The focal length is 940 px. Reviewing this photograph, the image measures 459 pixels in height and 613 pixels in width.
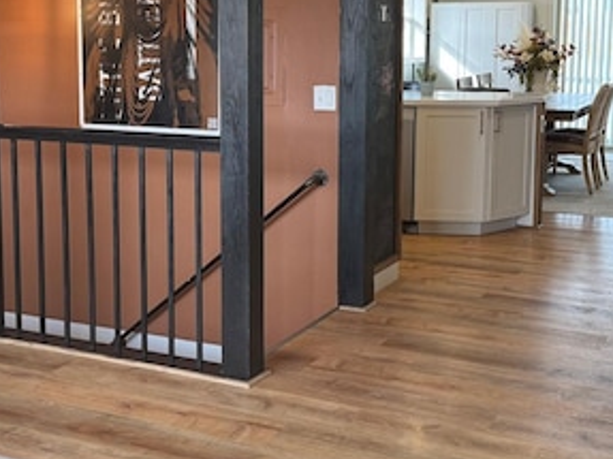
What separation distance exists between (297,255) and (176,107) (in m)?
1.10

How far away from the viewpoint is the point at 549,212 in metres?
7.37

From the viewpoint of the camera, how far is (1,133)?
13.1 feet

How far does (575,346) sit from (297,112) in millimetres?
1771

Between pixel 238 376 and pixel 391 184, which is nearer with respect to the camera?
pixel 238 376

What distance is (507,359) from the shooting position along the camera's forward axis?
12.9 ft

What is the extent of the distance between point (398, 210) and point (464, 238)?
1314mm

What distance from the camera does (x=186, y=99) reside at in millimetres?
5175

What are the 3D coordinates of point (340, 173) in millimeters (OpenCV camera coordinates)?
(169, -280, 4666)

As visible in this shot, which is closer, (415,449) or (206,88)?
(415,449)

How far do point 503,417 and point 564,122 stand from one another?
5974mm

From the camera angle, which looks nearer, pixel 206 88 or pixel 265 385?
pixel 265 385

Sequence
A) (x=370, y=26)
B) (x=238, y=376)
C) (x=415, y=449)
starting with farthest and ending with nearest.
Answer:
(x=370, y=26) > (x=238, y=376) > (x=415, y=449)

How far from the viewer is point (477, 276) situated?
530 centimetres

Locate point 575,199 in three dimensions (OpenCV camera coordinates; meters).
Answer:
(2.28, -0.26, 8.00)

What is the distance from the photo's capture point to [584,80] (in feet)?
36.9

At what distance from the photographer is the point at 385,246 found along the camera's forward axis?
5.02 meters

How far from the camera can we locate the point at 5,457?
297cm

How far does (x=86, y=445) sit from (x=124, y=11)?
293 cm

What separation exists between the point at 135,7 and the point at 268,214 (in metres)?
1.45

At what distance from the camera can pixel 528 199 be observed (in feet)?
22.2

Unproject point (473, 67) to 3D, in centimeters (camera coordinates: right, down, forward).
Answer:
(202, -198, 1132)

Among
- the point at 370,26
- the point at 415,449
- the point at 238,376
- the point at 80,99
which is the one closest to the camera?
the point at 415,449
